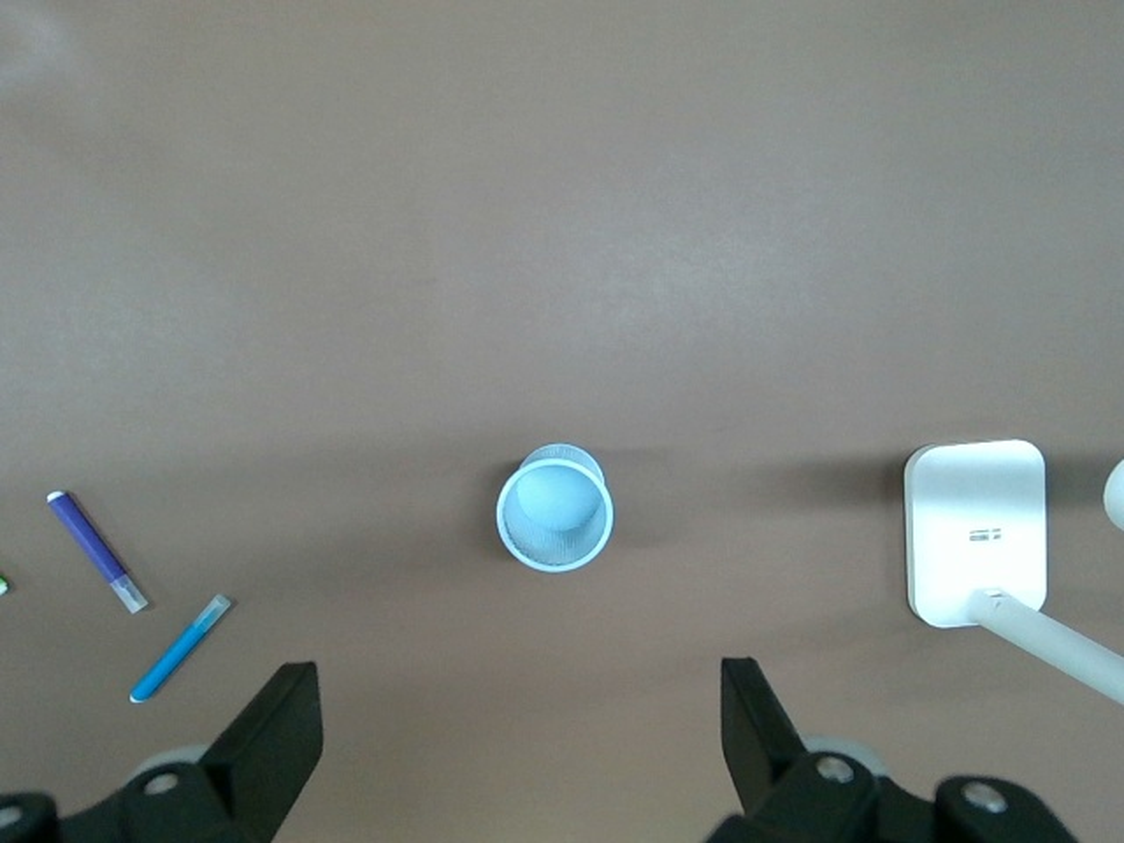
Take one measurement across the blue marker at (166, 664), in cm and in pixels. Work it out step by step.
Physical size ≈ 13.3 cm
Opposite edges: (134, 701), (225, 598)
Size in pixels = √((225 − 134)² + (701 − 598)²) = 137 px
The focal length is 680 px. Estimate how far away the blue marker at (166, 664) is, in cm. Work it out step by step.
Depth = focal length × physical size ÷ size in pixels = 680 × 13.3 ÷ 137 = 66.0 cm
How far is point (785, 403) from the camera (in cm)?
59.9
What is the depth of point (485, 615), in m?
0.63
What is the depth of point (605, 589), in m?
0.62
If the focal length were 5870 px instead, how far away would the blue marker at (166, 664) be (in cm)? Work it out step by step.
Depth = focal length × physical size ÷ size in pixels = 5870 × 13.3 ÷ 137 = 569.9 cm
